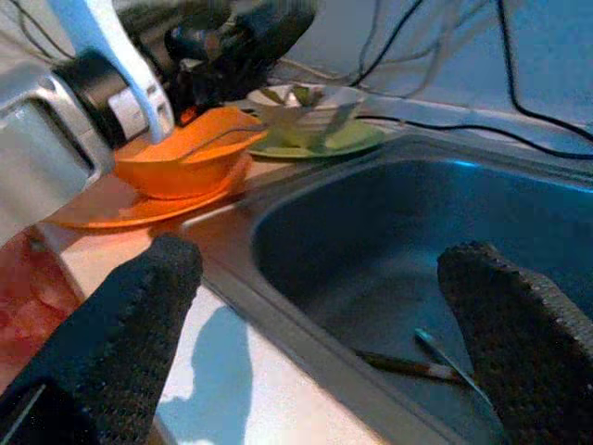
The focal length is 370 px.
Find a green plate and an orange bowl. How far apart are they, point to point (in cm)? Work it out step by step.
Green plate: pixel (357, 136), depth: about 50.9 cm
Orange bowl: pixel (159, 171), depth: about 31.3 cm
Gap in the image plane: about 21.2 cm
Depth gap = 50.9 - 31.3 = 19.6 cm
Distance = sqrt(gap in the image plane^2 + depth gap^2) = sqrt(21.2^2 + 19.6^2) = 28.9 cm
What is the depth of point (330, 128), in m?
0.48
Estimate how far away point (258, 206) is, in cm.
37.2
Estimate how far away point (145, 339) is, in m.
0.07
